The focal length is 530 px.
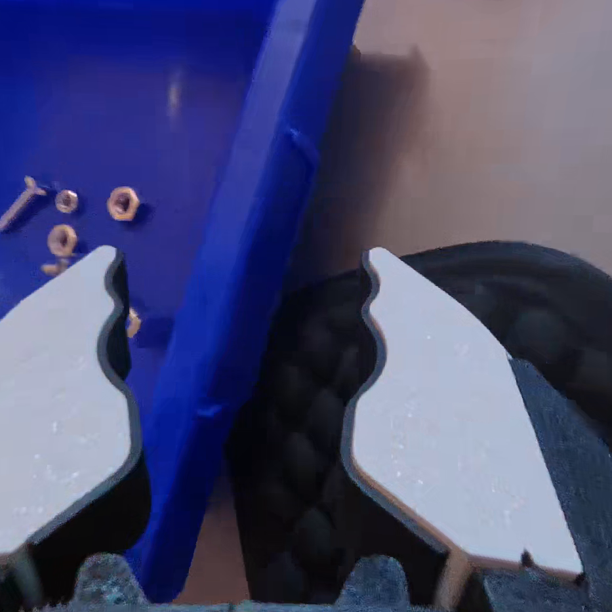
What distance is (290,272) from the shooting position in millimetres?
186

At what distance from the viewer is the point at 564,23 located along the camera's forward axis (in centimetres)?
16.1

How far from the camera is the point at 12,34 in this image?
9.48 inches

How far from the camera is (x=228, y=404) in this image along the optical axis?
147mm

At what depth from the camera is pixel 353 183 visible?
7.07 inches

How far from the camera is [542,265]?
0.14 meters

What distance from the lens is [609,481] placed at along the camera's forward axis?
0.253 feet

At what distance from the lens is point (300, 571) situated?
0.521 feet
